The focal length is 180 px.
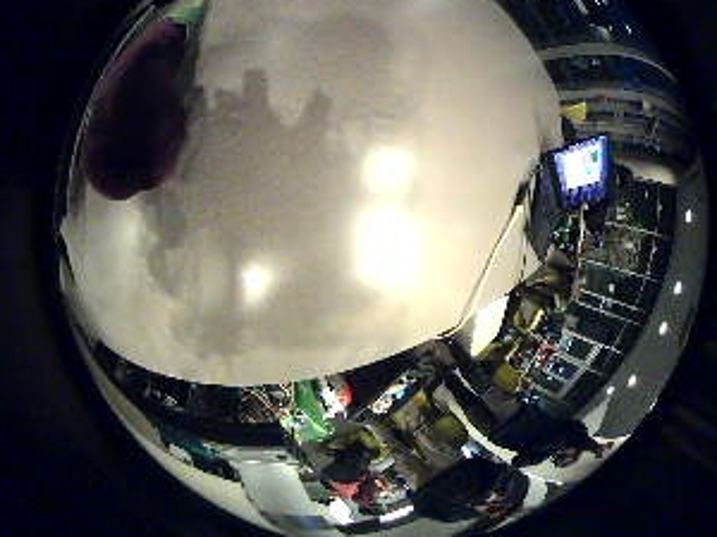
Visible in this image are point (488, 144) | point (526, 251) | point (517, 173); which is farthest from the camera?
point (526, 251)

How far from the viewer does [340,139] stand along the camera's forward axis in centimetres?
12.4

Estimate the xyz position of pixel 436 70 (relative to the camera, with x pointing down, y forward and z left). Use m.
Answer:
(-0.232, 0.115, -0.089)

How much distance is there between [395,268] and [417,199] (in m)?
0.08

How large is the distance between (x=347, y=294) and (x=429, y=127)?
20.0cm

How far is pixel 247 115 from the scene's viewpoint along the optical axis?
9.2 cm

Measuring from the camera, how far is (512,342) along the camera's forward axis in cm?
198.6

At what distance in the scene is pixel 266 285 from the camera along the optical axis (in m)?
0.15

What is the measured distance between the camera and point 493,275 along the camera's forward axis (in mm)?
307

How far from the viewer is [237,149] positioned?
10.1 centimetres

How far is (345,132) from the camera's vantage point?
4.82 inches

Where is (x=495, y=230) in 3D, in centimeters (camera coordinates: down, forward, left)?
(-5.6, 26.0, -24.4)

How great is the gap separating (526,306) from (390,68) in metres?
3.89

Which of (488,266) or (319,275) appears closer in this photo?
(319,275)

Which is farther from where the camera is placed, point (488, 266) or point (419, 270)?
point (488, 266)

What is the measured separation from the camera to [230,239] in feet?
0.41

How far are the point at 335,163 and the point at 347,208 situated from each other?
4.0 cm

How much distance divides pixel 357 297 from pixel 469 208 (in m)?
0.19

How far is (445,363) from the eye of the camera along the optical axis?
1.52 m

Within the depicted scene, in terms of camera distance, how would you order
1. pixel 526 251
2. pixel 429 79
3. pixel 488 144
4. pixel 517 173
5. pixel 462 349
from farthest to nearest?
pixel 462 349
pixel 526 251
pixel 517 173
pixel 488 144
pixel 429 79

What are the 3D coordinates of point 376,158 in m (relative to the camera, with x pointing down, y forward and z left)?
(-0.098, 0.141, -0.015)

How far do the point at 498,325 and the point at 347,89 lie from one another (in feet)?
6.40

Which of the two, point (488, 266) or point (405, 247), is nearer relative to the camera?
point (405, 247)
